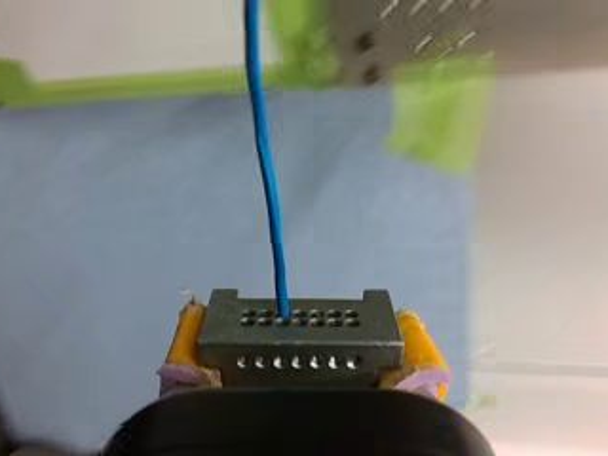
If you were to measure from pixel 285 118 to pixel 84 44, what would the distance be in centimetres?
19.7

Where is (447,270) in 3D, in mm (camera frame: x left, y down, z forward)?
(-168, 50, 673)

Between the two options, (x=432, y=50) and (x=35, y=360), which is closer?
(x=432, y=50)

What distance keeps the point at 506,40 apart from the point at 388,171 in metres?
0.209

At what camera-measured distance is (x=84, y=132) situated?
584 millimetres

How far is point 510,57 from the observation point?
420mm

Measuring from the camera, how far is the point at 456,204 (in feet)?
2.012

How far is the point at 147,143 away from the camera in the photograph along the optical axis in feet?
1.955

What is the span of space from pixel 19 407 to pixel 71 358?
0.464 ft

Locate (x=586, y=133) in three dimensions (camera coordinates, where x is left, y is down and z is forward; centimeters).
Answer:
(-25.5, -8.5, 52.6)

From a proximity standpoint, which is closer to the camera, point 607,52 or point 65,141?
point 607,52

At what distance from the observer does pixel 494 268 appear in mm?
663

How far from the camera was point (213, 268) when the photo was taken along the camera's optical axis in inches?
26.55

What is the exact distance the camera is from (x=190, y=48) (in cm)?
45.3

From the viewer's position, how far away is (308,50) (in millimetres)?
433

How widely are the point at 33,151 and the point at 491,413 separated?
0.711m

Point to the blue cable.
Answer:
(265, 160)

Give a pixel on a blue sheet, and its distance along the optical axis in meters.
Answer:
(126, 217), 0.643 meters

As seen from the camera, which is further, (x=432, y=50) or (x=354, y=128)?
(x=354, y=128)
